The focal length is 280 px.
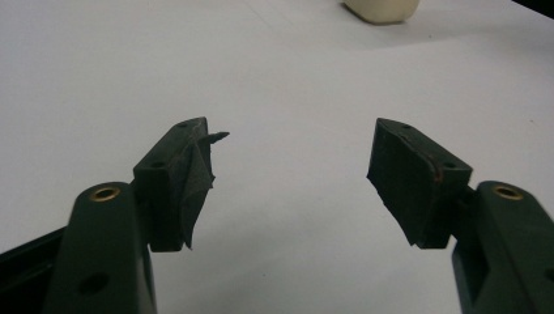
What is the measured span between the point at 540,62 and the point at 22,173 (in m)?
0.524

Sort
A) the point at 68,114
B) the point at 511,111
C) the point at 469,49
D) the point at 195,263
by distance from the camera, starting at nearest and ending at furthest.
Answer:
the point at 195,263 → the point at 68,114 → the point at 511,111 → the point at 469,49

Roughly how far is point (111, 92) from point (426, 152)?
20.0cm

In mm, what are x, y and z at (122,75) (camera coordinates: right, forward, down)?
(-116, 211, -61)

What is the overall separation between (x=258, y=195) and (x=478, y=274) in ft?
0.361

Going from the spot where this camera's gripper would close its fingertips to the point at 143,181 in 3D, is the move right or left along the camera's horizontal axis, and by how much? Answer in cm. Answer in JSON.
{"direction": "left", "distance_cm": 4.0}

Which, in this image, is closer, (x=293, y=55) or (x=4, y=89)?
(x=4, y=89)

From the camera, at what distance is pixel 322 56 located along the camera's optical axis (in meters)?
0.277

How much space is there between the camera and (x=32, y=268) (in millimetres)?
62

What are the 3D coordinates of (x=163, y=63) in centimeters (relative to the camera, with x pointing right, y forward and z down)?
(-9.2, 22.8, -7.6)

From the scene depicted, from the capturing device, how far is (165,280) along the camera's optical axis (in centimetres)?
12.3

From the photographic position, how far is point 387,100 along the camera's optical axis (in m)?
0.244

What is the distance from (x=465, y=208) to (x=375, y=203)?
0.095m

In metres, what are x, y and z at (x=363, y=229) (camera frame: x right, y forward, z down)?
(0.048, 0.156, 0.040)

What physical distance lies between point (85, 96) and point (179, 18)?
0.138 m

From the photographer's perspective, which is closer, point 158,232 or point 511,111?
point 158,232

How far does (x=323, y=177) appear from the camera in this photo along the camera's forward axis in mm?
176

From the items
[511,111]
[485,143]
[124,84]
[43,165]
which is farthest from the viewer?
[511,111]

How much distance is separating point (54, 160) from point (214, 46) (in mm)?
160

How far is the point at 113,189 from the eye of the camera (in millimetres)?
75

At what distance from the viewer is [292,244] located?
14.3 centimetres

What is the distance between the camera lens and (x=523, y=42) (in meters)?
0.393

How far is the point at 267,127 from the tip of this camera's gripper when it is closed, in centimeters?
9.2

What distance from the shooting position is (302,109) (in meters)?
0.218

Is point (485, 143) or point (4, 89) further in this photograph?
point (485, 143)

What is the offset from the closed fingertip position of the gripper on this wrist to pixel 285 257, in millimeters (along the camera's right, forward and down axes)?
(-1, 31, 53)

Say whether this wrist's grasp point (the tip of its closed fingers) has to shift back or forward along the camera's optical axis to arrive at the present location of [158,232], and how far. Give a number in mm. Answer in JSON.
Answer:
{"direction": "back", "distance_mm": 27}
